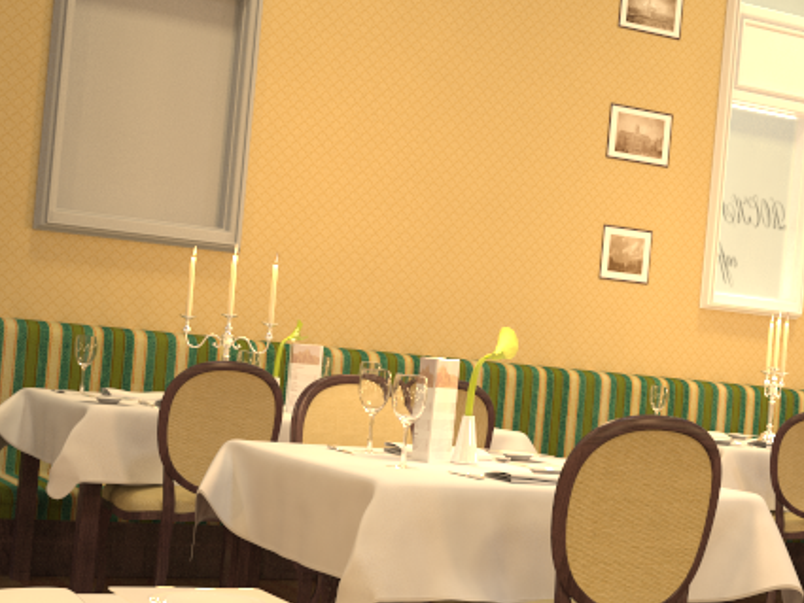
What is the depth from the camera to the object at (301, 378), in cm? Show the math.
Edge pixels: (297, 342), (289, 415)
Physical size parallel to the image plane ≈ 29.1 cm
Size in pixels = √((297 - 289)² + (415 - 342)²) = 73 px
Focal length ≈ 1680 px
Depth = focal length × physical size / size in pixels = 1680 × 29.1 / 73 = 669.7 cm
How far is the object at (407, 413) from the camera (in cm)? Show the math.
Edge pixels: (421, 375), (402, 463)
Physical size parallel to the image plane ≈ 22.0 cm
Size in pixels = √((421 - 402)² + (463 - 375)²) = 90 px
Depth = focal length × physical size / size in pixels = 1680 × 22.0 / 90 = 410.7 cm
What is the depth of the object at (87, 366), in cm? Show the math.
Edge pixels: (95, 332), (81, 393)
Physical size parallel to the image plane ≈ 24.5 cm
Size in pixels = √((95 - 81)² + (393 - 332)²) = 63 px
Depth = focal length × physical size / size in pixels = 1680 × 24.5 / 63 = 653.3 cm
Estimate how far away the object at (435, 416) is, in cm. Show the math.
Edge pixels: (441, 357), (431, 462)
Physical size parallel to the image plane ≈ 28.0 cm
Size in pixels = √((441 - 431)² + (462 - 357)²) = 105 px
Depth = focal length × physical size / size in pixels = 1680 × 28.0 / 105 = 448.0 cm
